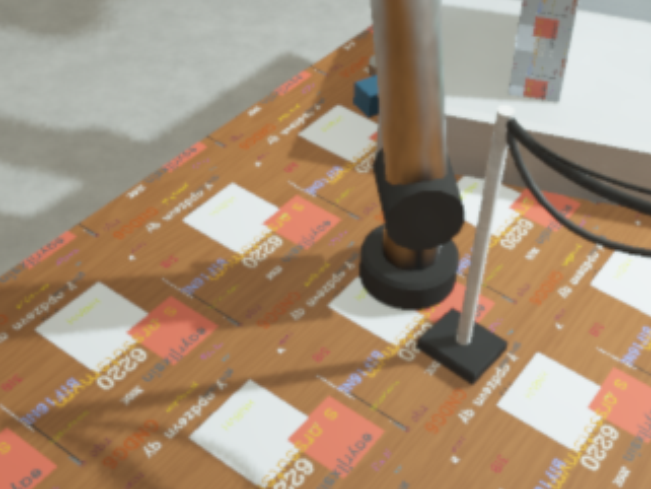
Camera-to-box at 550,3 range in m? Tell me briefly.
Approximately 1.058 metres.
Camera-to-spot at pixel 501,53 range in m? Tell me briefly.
Approximately 1.215 metres.
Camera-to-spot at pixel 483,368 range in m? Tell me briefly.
Approximately 0.848 metres.
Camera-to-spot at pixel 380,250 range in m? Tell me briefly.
Approximately 0.913 metres.
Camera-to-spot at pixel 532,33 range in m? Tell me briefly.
Approximately 1.089 metres.
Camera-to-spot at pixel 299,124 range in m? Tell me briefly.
Approximately 1.101 metres.
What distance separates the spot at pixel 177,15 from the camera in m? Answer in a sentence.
The spot at pixel 177,15 sits about 2.373 metres away.
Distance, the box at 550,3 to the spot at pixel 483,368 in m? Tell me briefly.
roughly 0.436 metres
